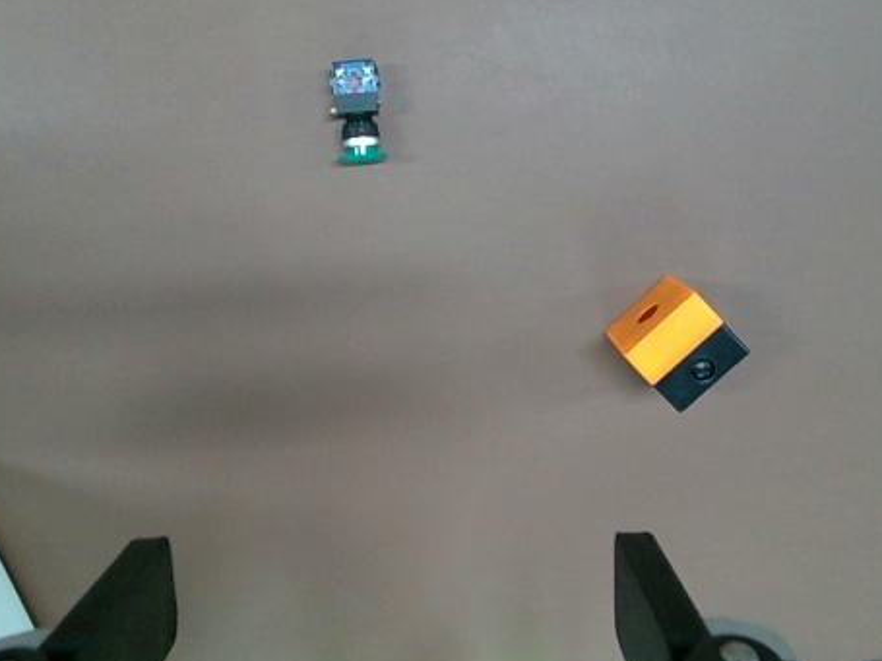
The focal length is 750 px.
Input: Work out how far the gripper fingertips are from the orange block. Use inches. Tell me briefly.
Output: 17.0 inches.
